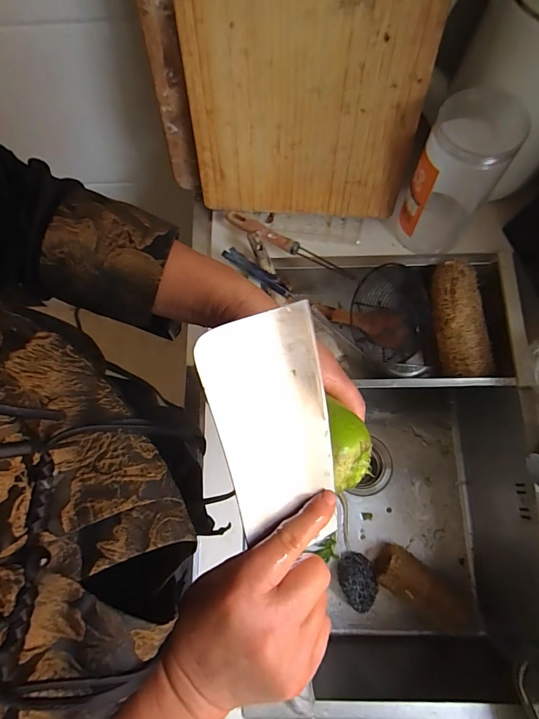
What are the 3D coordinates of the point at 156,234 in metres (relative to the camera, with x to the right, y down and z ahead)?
(-0.087, -0.095, 0.309)

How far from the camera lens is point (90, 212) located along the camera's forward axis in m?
0.298

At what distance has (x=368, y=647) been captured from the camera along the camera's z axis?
59.8 cm

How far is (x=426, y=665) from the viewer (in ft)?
1.849

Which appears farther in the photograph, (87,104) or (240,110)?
(87,104)

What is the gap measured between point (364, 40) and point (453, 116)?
0.475 feet

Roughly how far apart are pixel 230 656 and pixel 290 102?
1.880 ft

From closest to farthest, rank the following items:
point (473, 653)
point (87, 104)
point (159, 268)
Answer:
point (159, 268) < point (473, 653) < point (87, 104)

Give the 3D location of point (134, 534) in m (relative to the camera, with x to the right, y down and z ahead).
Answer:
(-0.077, 0.100, 0.218)

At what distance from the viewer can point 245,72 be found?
494 millimetres

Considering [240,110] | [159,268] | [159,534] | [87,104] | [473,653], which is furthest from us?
[87,104]

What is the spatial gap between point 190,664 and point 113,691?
0.155 ft

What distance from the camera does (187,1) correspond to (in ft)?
1.463

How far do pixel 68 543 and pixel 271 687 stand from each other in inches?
5.51

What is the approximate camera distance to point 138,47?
1.995 ft

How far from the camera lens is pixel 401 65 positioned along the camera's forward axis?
1.591 ft

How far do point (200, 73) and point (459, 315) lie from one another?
458mm

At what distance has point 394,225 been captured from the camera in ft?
2.113

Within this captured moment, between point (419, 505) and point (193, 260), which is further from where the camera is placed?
point (419, 505)

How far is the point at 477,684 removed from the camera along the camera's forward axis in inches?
20.69

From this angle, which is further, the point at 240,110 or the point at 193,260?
the point at 240,110

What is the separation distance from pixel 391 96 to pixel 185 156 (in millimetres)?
287

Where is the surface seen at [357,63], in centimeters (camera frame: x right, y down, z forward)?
(10.1, -34.0, 48.2)
